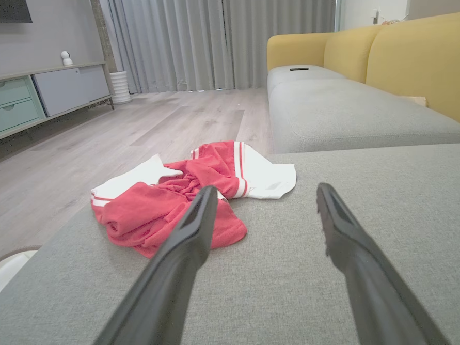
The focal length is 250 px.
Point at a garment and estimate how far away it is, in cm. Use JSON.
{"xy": [142, 201], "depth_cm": 27.4}
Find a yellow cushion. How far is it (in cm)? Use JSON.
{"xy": [349, 42], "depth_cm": 193.2}
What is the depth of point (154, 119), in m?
2.37
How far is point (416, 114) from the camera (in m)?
0.81
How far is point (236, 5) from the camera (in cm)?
339.3
